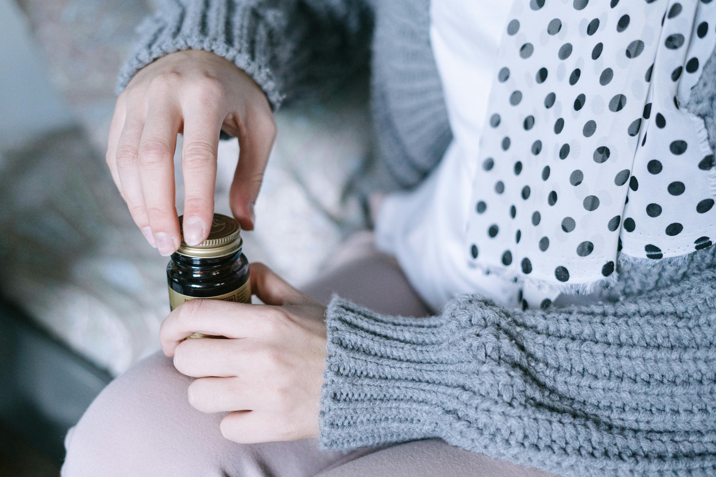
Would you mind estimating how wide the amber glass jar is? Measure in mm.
Close to 60 mm.
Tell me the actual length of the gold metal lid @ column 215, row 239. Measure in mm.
Roughly 40 mm at its longest.
